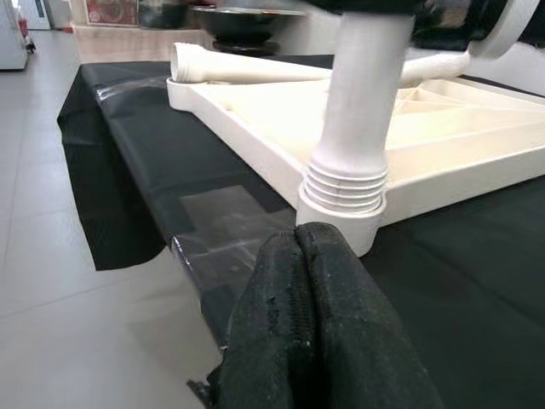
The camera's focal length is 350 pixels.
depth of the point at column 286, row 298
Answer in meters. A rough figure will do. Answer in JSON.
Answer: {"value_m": 0.07}
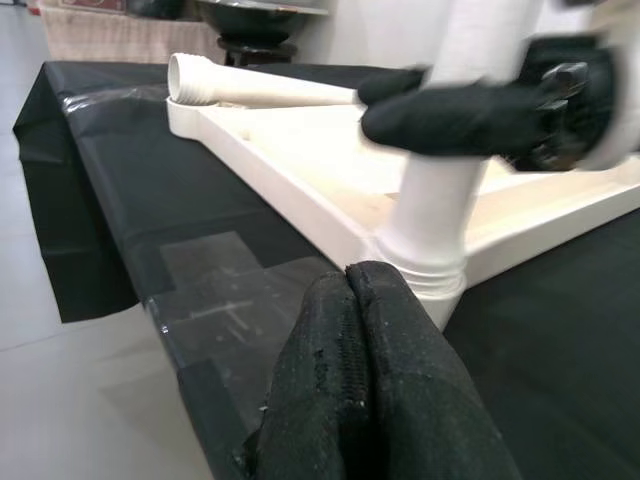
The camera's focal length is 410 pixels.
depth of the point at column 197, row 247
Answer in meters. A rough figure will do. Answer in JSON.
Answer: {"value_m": 0.27}
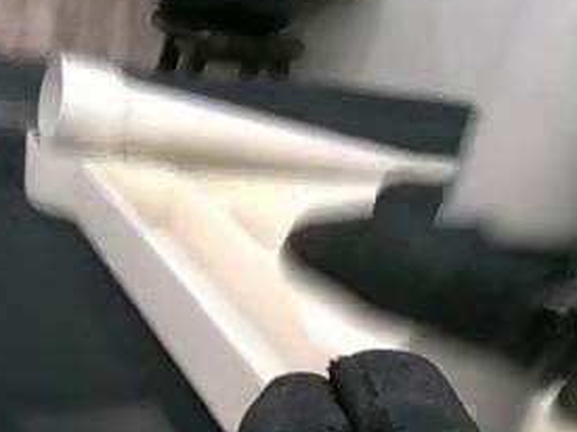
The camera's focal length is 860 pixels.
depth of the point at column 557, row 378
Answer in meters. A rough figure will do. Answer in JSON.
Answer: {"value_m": 0.19}
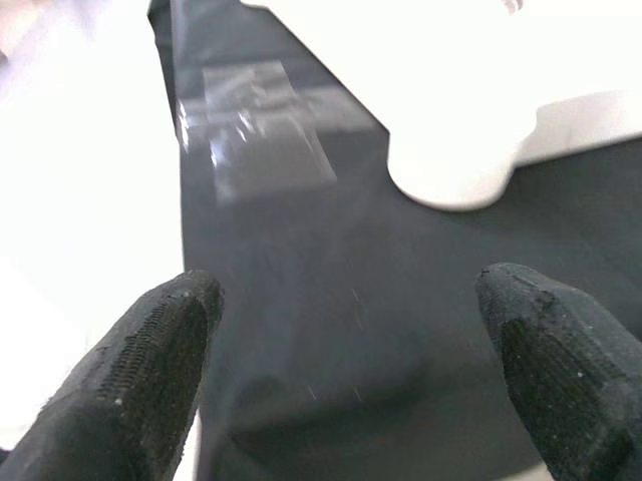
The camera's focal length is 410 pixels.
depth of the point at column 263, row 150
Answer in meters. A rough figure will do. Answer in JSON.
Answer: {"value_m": 0.26}
